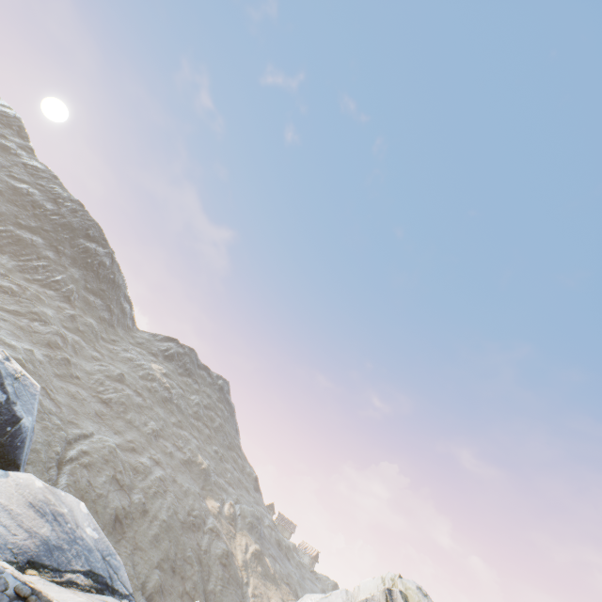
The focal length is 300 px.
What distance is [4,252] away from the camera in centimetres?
5781

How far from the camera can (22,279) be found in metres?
57.2

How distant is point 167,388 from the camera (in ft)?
246

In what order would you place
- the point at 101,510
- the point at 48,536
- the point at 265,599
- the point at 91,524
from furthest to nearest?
the point at 265,599 → the point at 101,510 → the point at 91,524 → the point at 48,536

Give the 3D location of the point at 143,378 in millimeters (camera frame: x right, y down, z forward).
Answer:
(-35790, 17628, 68375)

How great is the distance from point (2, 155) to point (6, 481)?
9392 centimetres

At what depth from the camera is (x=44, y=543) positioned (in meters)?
9.76

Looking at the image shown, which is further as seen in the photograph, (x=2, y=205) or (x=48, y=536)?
(x=2, y=205)

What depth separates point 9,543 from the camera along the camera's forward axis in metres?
8.74

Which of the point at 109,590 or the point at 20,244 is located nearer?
the point at 109,590

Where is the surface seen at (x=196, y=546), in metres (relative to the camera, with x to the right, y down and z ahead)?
(-12.90, 30.26, 37.03)

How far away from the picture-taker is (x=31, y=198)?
7075 cm

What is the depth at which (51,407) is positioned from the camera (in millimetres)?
32812

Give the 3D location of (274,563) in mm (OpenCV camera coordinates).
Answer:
(-4581, 44927, 51438)

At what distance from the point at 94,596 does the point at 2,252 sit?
7184 centimetres

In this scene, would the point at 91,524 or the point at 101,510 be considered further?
the point at 101,510

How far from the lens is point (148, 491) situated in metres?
36.2

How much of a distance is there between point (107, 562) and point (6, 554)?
206 inches

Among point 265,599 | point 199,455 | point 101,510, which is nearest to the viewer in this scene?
point 101,510

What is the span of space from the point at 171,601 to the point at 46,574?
2629cm

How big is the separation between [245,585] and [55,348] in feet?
142

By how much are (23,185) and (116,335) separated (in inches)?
1593

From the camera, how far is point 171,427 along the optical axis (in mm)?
62625
